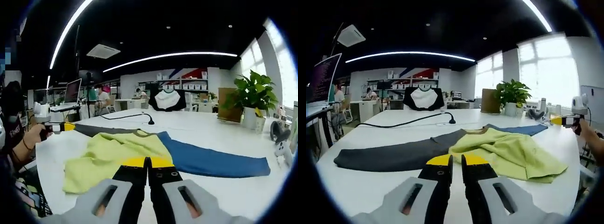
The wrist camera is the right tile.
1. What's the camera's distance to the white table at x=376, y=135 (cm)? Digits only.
26.0
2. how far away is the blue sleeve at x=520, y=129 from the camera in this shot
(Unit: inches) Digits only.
17.0
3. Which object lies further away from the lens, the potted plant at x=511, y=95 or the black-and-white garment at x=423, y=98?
black-and-white garment
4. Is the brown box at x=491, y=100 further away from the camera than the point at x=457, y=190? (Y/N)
Y
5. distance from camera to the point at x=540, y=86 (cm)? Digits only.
168.4
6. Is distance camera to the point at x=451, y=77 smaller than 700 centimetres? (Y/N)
Y
